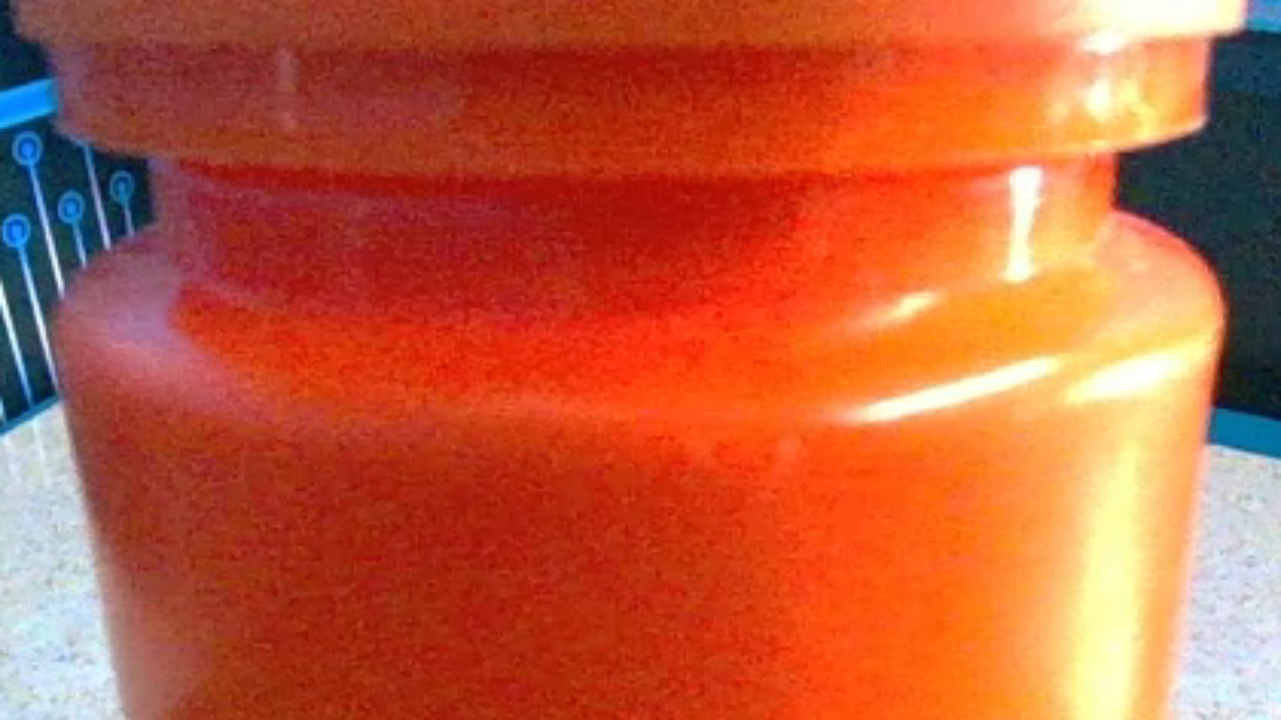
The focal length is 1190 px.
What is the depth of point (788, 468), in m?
0.04
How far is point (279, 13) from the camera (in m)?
0.04
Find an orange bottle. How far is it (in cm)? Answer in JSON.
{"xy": [642, 376], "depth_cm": 4.3}
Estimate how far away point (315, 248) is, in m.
0.05
